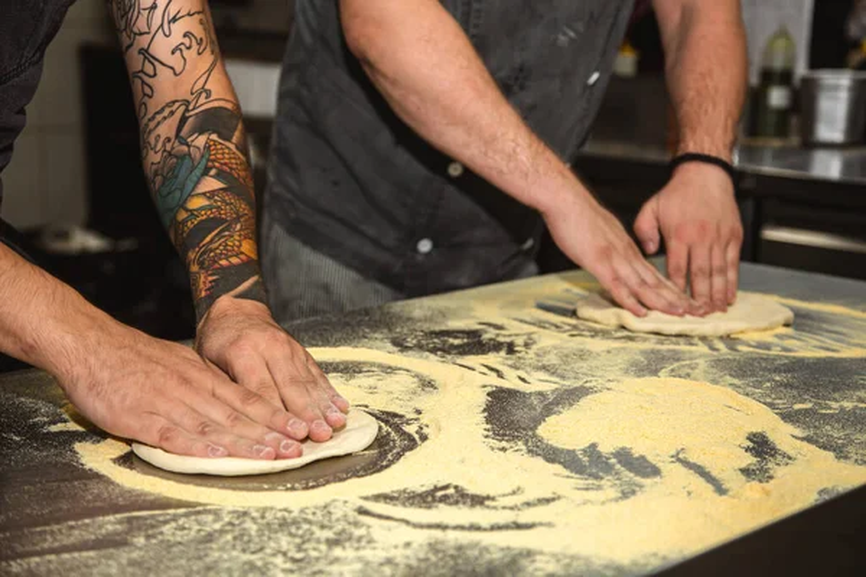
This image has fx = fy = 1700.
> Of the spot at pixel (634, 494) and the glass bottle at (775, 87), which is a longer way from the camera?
glass bottle at (775, 87)
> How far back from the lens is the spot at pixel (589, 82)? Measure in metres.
2.376
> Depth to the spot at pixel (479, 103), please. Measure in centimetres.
206.1
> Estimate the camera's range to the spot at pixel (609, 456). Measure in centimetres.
157.6
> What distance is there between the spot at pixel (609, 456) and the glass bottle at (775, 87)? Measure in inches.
87.4
